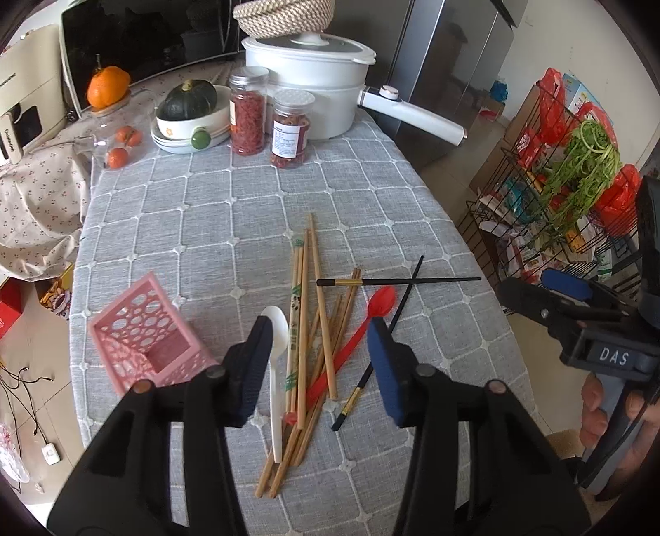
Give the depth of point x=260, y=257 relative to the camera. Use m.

0.301 metres

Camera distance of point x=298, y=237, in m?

0.323 metres

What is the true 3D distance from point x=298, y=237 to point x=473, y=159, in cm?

133.5 centimetres

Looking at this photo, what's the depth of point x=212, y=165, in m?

0.371 metres

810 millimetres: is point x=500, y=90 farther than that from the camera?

yes

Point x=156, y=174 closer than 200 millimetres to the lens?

no

